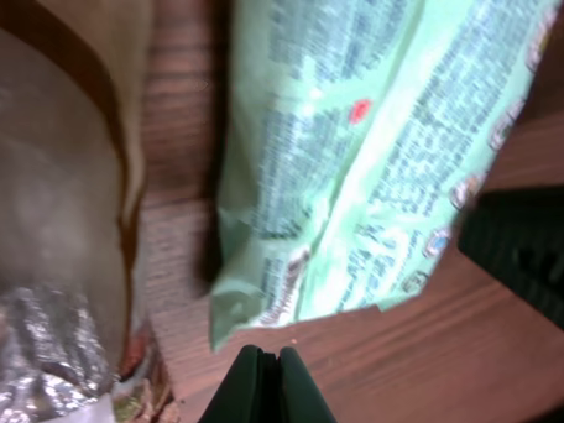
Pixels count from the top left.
From the wrist camera view, how far is the packet located at (381, 84) from the fingertips? -> About 6.7 centimeters.
